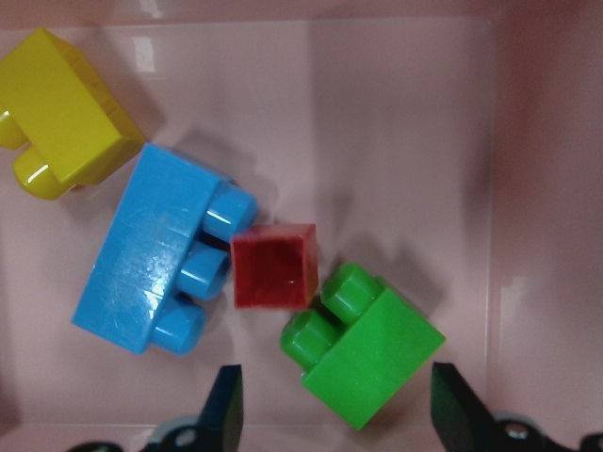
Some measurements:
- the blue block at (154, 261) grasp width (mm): 58
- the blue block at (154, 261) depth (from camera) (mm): 204
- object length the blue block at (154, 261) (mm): 94
